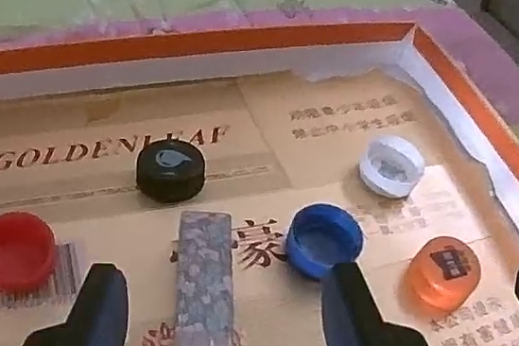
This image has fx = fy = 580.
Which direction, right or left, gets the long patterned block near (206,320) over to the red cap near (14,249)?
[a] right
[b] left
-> [b]
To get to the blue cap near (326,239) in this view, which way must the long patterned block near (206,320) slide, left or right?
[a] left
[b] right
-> [b]
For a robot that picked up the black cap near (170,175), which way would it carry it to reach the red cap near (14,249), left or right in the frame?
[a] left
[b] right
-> [a]
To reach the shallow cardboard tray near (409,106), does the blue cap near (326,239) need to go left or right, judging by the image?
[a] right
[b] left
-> [a]
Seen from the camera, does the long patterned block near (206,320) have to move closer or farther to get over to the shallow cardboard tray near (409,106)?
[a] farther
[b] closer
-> [a]
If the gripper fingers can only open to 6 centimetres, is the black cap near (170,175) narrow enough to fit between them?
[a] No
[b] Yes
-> [b]
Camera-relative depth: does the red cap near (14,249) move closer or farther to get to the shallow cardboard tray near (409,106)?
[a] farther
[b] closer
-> [a]
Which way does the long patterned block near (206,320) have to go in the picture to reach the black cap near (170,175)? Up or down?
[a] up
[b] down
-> [a]
